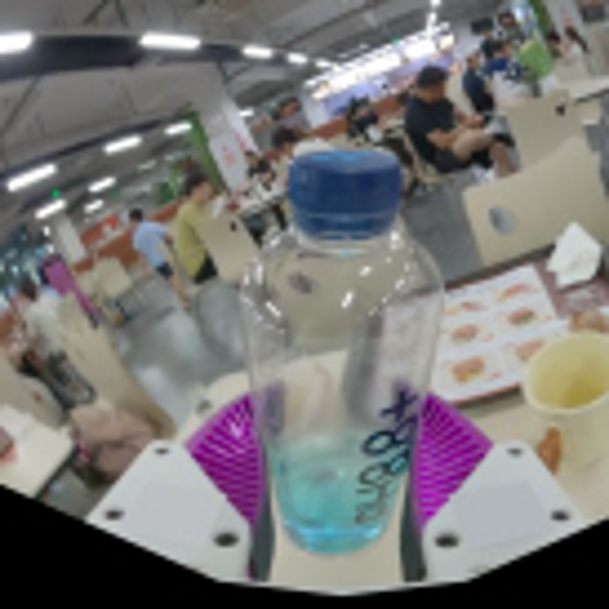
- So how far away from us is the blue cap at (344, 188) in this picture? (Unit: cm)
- 8.0 centimeters
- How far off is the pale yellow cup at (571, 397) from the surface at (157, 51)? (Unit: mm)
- 5099 millimeters
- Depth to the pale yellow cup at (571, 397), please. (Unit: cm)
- 30.2 centimeters
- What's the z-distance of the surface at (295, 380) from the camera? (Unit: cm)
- 9.3 centimeters
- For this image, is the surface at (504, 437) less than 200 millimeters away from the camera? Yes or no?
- no
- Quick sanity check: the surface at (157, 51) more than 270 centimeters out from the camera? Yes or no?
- yes
